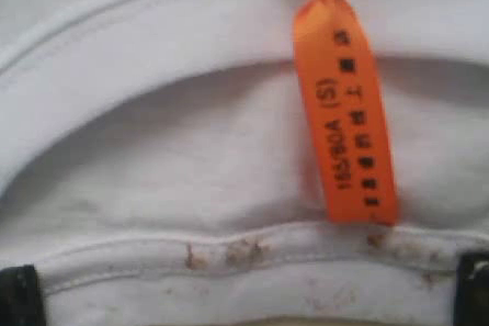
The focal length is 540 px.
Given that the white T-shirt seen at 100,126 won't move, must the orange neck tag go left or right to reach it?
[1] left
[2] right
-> 1
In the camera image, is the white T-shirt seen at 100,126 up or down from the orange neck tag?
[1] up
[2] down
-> 2
